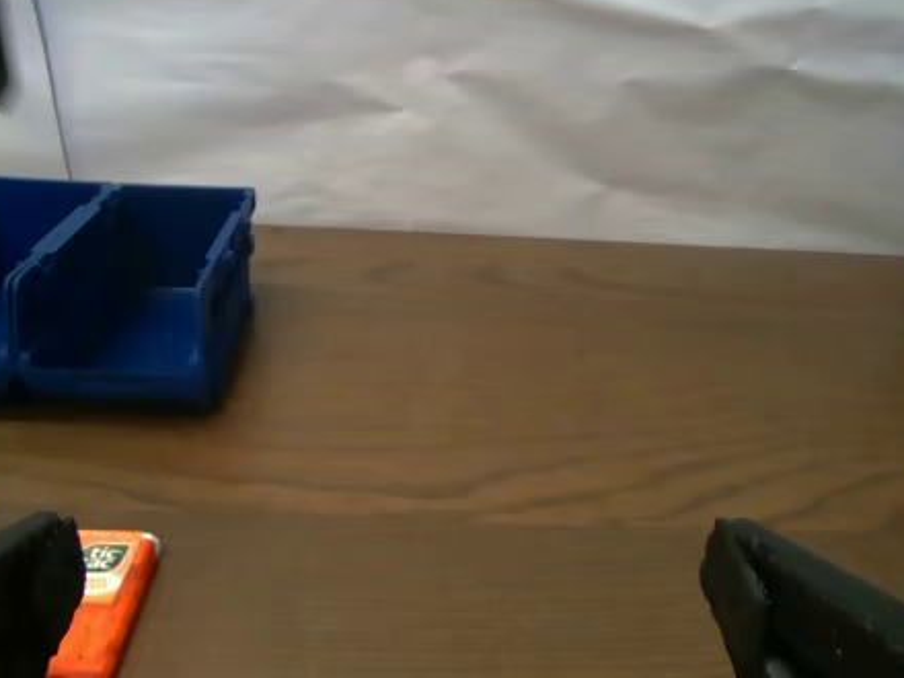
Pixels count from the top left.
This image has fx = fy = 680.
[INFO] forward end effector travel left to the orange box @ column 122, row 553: 12.0 centimeters
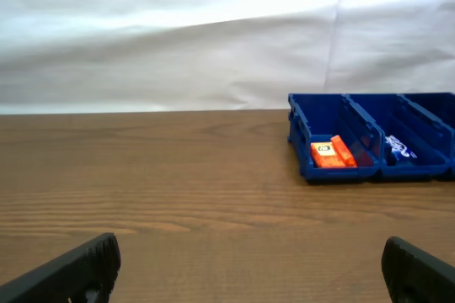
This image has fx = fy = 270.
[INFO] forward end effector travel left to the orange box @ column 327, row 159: 28.1 centimeters
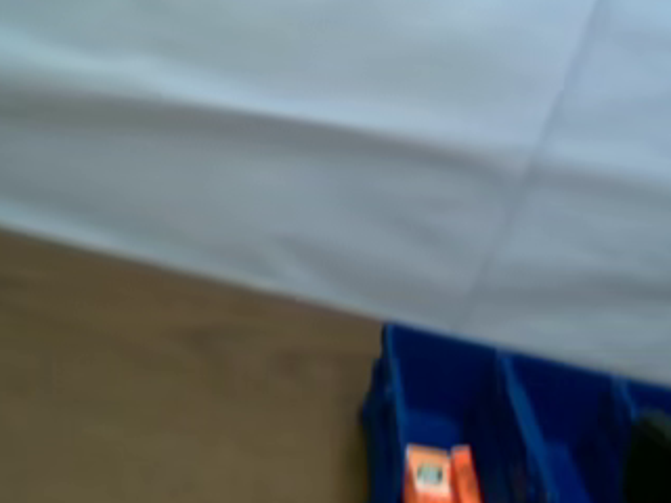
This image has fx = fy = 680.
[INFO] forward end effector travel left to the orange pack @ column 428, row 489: 25.7 centimeters
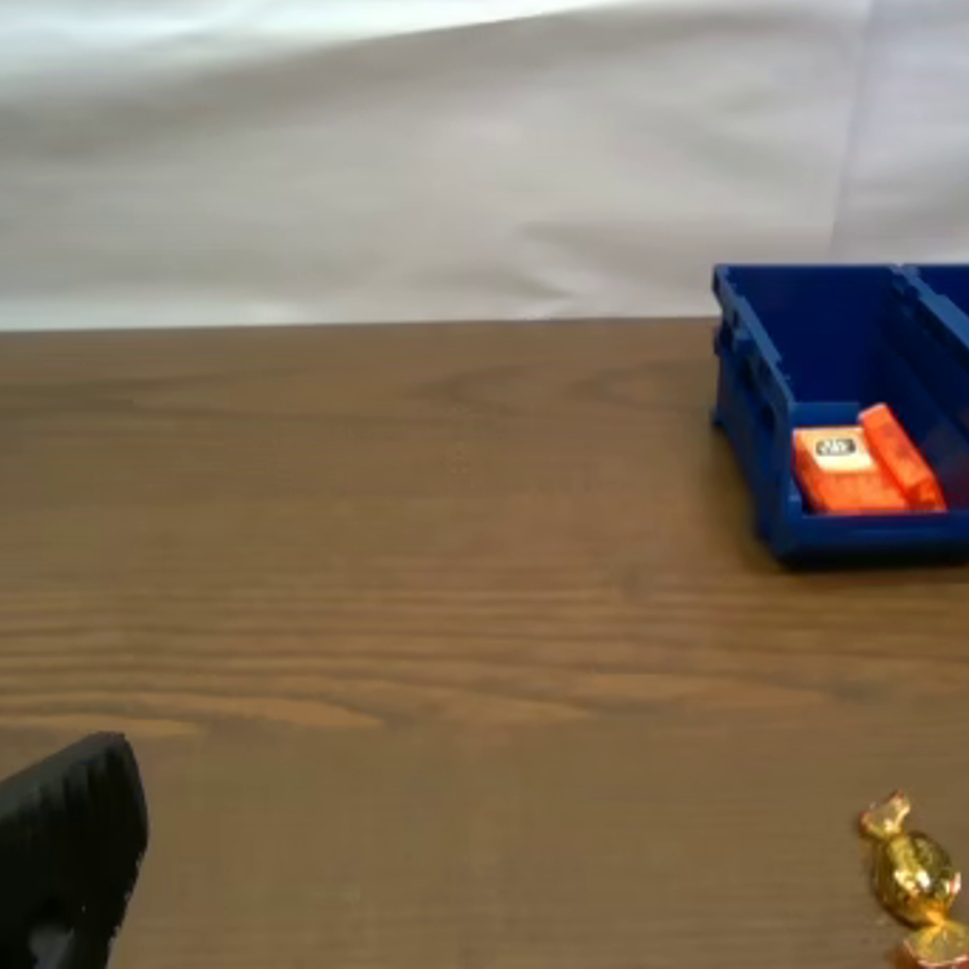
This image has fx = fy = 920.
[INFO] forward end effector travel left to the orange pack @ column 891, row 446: 30.1 centimeters
